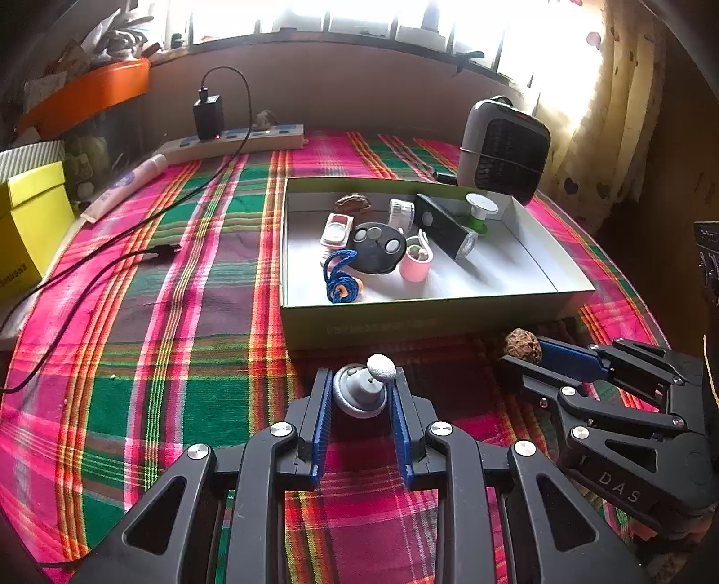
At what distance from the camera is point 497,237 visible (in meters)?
0.256

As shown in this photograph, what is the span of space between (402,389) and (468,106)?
68.5 cm

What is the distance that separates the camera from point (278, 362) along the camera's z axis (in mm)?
141

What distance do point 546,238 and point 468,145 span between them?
145mm

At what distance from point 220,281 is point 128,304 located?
78 mm

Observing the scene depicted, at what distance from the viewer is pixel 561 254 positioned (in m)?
0.205

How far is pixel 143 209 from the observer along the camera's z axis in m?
0.229

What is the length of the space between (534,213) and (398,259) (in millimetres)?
298

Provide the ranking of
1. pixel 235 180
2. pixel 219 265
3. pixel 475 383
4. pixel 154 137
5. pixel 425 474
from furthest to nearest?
pixel 154 137 → pixel 235 180 → pixel 219 265 → pixel 475 383 → pixel 425 474

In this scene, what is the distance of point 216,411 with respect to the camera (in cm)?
11.9

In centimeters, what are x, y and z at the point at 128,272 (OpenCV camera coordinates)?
(-19.1, -2.7, 17.0)

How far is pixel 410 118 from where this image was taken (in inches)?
19.79

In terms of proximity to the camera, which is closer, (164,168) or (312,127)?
(164,168)

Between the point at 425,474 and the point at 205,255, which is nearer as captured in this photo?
the point at 425,474

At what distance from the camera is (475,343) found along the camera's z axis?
0.164m

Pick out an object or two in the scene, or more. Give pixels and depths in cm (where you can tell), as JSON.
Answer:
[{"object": "white knob", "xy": [362, 391], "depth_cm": 10.3}, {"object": "walnut", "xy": [522, 344], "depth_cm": 13.1}, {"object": "open green box", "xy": [405, 308], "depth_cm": 13.3}, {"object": "charger cable", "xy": [135, 252]}, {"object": "plaid cloth", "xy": [180, 360], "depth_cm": 13.3}]

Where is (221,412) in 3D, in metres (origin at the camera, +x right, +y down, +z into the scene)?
(-0.069, 0.054, 0.119)

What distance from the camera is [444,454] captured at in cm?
6.9
